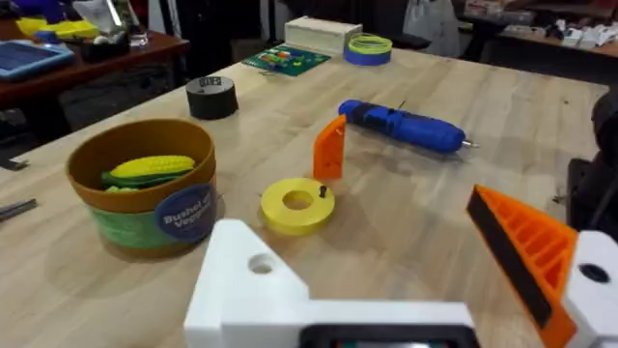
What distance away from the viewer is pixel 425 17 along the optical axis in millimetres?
1410

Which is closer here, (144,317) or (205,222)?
(144,317)

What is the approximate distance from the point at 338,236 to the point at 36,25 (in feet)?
5.45

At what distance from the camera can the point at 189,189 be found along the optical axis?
330 millimetres

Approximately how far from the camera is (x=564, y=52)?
140.8 centimetres

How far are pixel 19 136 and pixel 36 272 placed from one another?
2557 millimetres

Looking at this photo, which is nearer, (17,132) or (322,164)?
(322,164)

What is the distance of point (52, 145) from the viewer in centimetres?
54.9

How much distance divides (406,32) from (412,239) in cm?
130.6

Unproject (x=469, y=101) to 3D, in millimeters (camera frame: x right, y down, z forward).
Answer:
(322, -151, 693)

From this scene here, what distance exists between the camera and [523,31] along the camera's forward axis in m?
1.45

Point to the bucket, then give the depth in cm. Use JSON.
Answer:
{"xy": [145, 209], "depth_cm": 31.3}

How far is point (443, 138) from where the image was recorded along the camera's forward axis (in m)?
0.51

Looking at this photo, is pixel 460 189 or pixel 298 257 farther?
pixel 460 189

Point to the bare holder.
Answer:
[247, 280]

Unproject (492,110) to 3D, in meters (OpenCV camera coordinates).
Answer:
(0.351, -0.126, 0.662)

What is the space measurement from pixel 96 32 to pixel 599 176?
163.4 centimetres

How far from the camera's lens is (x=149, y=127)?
0.41 meters

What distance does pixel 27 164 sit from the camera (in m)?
0.51
